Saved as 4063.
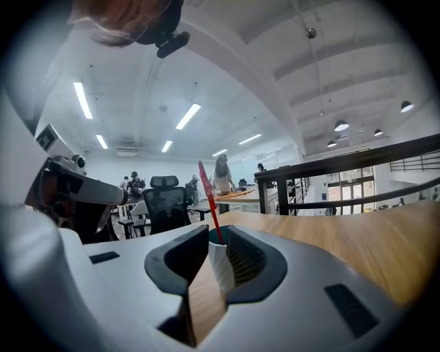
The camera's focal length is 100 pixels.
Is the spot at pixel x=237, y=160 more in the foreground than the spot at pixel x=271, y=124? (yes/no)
no
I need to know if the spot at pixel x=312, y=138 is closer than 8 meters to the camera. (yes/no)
yes
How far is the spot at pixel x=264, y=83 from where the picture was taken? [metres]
~1.08 meters
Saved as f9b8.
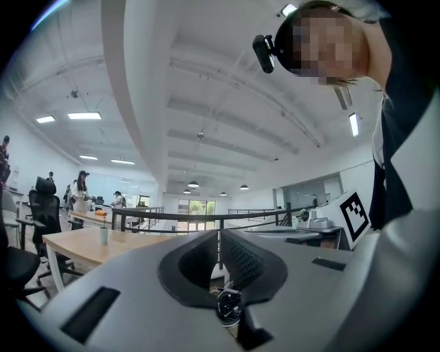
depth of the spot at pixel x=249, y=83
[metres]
~1.65 meters
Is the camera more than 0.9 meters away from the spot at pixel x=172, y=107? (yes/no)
yes
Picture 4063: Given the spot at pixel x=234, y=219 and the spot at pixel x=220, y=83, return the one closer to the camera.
the spot at pixel x=234, y=219
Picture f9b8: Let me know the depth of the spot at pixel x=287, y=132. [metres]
~3.27 meters
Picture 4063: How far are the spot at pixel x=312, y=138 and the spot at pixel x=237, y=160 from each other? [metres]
~5.03 meters
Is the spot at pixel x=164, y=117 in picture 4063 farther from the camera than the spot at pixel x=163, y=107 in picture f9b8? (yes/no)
yes
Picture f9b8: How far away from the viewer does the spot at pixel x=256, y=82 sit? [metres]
~1.63 meters
